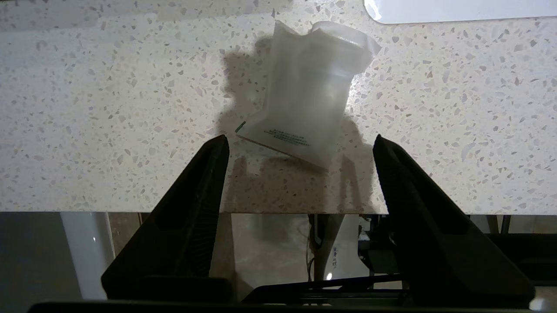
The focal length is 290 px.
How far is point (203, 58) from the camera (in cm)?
18.9
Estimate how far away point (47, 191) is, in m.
0.227
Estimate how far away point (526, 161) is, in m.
0.189
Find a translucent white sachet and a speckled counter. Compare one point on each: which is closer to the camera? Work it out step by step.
Translucent white sachet: at (309, 96), depth ~ 16.8 cm
Speckled counter: at (109, 108), depth ~ 20.4 cm
Depths: 16.8 < 20.4
Closer: translucent white sachet
